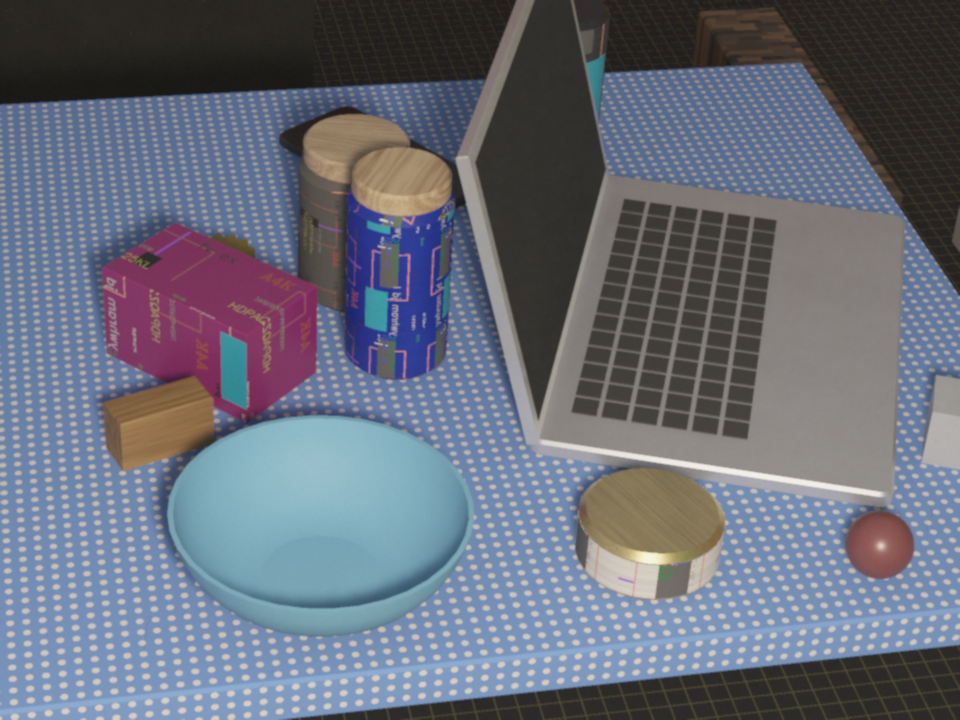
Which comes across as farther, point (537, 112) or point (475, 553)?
point (537, 112)

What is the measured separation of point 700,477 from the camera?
51.88 inches

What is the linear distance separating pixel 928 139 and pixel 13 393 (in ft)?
7.971

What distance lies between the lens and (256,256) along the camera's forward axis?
1496mm

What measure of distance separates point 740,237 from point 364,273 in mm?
318

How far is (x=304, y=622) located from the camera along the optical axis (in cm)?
113.5

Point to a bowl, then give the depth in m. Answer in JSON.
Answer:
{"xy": [320, 523], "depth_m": 1.260}

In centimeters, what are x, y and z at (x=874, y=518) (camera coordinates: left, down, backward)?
(-22.7, 9.1, -123.9)

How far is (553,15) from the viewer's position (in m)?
1.448

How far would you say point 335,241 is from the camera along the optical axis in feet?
4.620

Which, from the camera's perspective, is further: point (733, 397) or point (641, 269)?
point (641, 269)

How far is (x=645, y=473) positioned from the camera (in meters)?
1.267

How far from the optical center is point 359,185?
51.76 inches

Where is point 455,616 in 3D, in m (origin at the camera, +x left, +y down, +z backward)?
(0.014, 0.144, -1.210)

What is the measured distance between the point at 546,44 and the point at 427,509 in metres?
0.352

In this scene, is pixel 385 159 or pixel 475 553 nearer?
pixel 475 553

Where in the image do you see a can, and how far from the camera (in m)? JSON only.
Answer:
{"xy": [649, 534], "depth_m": 1.222}

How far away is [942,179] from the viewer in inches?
134.63

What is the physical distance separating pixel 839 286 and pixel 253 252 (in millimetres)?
404
